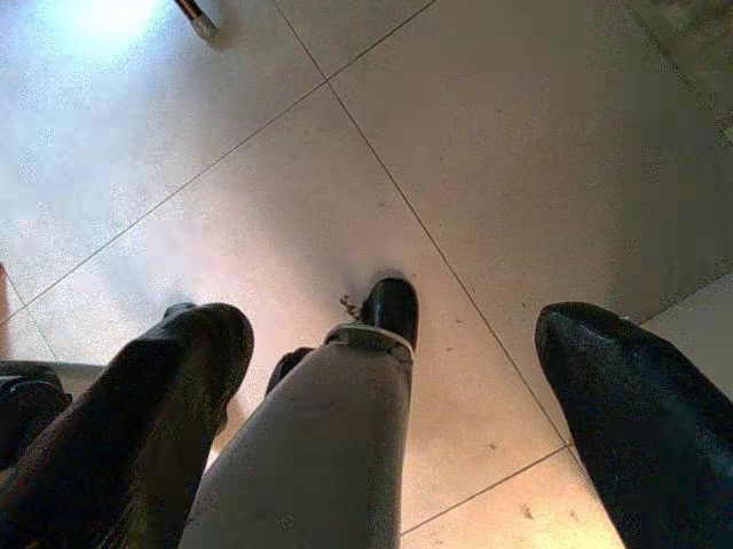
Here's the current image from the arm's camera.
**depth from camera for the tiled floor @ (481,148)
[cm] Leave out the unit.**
58.1

